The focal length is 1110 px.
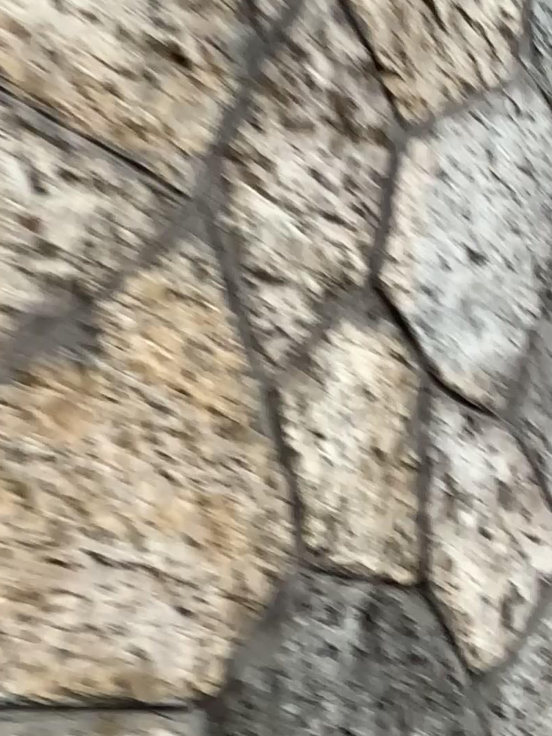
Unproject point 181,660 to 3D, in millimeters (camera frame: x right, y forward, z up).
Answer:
(-98, 1182, -302)

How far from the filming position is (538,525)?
1559mm

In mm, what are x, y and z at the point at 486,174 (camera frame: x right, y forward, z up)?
(289, 1494, 265)

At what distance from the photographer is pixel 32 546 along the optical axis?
42.2 inches

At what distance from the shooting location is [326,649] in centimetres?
132

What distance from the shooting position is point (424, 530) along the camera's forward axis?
142 centimetres

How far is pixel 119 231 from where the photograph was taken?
1128mm

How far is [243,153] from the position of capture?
1228 mm

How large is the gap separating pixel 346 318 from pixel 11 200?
451 millimetres

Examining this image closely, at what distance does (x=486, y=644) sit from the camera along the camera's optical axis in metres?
1.49

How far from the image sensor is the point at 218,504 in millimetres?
1217

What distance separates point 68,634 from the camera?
1099 millimetres

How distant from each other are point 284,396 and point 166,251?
23cm

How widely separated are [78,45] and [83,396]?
1.16 feet

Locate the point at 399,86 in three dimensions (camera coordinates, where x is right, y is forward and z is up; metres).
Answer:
(0.16, 1.37, 0.36)
